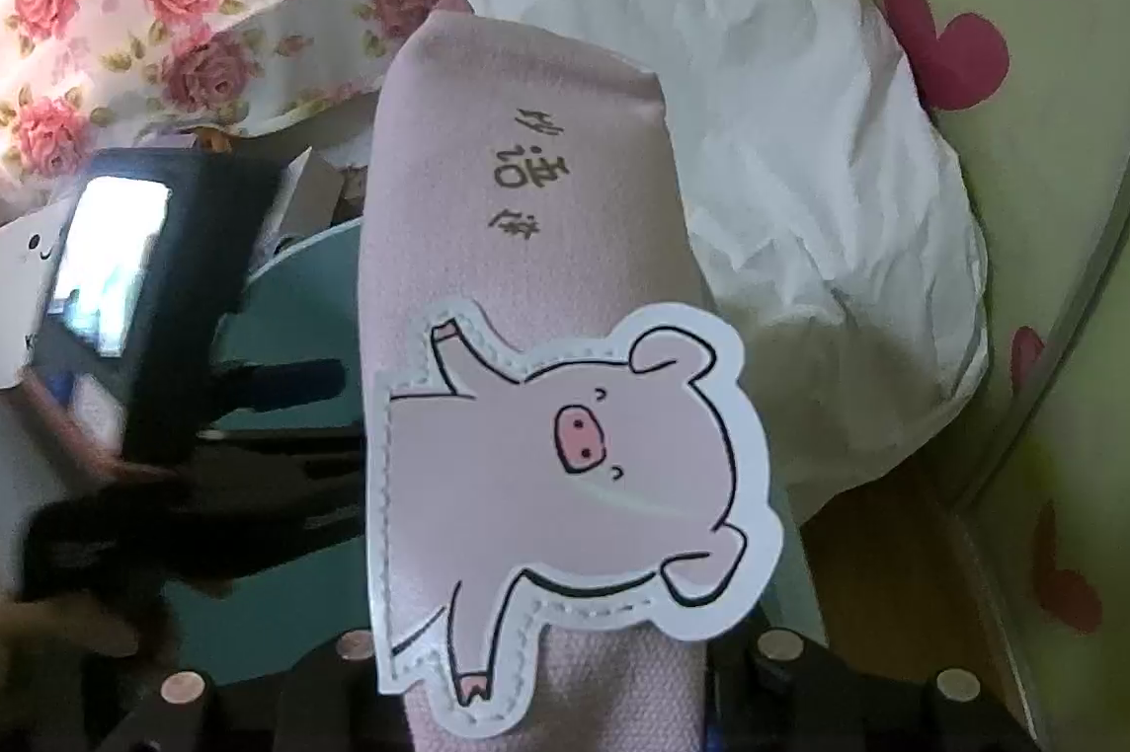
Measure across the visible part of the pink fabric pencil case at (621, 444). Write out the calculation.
True size ≈ 5.8 cm
Endpoints: (369, 453), (764, 439)
Size in pixels = √((764 − 369)² + (453 − 439)²) = 395 px
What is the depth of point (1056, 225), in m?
0.44
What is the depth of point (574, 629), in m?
0.07
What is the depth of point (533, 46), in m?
0.15
